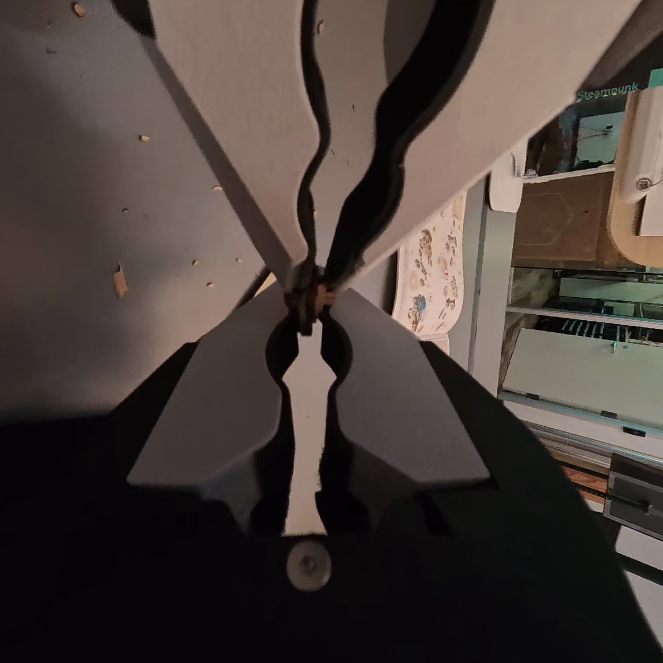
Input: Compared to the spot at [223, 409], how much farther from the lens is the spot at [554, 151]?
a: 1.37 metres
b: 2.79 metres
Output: b: 2.79 metres
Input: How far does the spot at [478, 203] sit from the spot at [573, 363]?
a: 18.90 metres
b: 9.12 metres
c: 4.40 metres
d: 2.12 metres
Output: c: 4.40 metres
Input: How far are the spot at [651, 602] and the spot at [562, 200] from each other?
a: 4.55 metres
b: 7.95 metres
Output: a: 4.55 metres
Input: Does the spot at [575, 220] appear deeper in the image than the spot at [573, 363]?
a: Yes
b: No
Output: b: No
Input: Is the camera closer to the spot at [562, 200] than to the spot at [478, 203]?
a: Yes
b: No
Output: b: No
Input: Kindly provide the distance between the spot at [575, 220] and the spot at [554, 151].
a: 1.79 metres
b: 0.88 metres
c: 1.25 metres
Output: b: 0.88 metres
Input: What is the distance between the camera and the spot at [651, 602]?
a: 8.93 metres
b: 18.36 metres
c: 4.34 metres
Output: c: 4.34 metres
